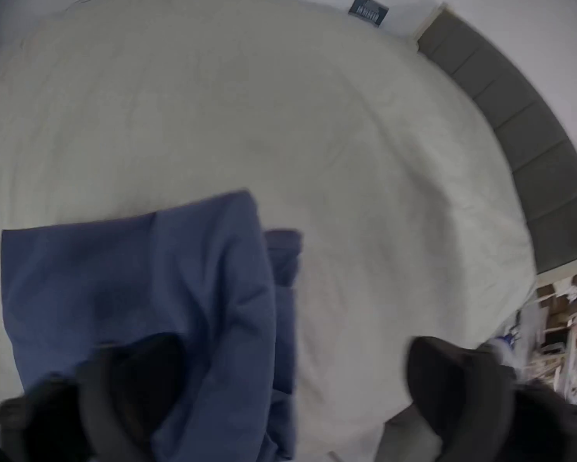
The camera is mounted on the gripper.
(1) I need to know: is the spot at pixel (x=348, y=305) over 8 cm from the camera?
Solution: yep
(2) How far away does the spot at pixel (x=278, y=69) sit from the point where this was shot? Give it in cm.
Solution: 25.3 cm or so.
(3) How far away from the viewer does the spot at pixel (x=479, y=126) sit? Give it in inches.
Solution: Depth: 18.7 in.
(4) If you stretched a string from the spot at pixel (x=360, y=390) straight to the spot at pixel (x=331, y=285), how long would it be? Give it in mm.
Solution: roughly 107 mm
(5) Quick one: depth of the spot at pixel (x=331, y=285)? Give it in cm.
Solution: The depth is 18.6 cm.
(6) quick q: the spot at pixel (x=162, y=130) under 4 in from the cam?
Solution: nope
